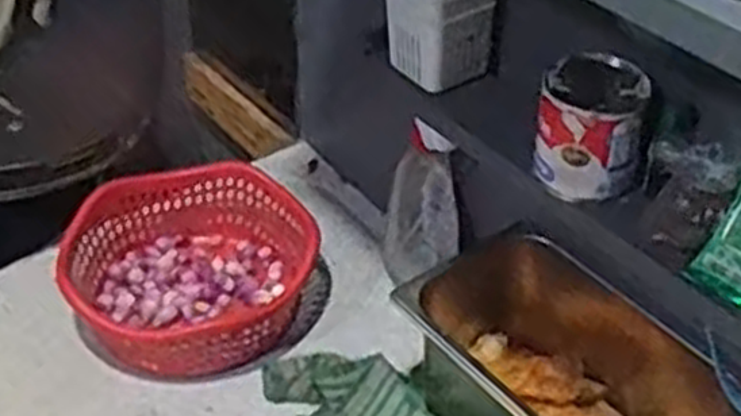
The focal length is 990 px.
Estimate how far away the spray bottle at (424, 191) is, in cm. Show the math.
Edge pixels: (418, 117), (418, 275)
True size ~ 15.3 cm
Size in pixels = 275 - 117 = 158 px
Distance from the camera = focal length * true size / size in pixels = 990 * 15.3 / 158 = 95.9 cm
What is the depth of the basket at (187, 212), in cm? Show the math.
Edge pixels: (54, 265), (317, 265)
True size ~ 25.1 cm
Size in pixels = 317 - 54 = 263 px
Distance from the camera = focal length * true size / size in pixels = 990 * 25.1 / 263 = 94.5 cm
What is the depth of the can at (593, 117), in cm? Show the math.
Edge pixels: (592, 51), (592, 201)
True size ~ 10.8 cm
Size in pixels = 201 - 51 = 150 px
Distance from the camera = focal length * true size / size in pixels = 990 * 10.8 / 150 = 71.3 cm
